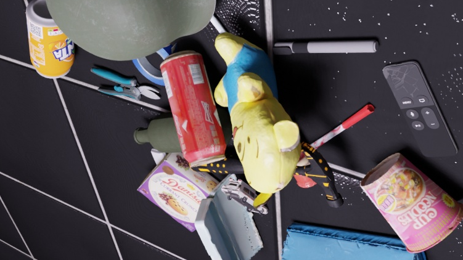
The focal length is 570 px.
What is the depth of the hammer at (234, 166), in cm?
90.8
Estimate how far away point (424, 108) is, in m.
0.71
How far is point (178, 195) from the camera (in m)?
1.08
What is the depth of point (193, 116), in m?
0.82
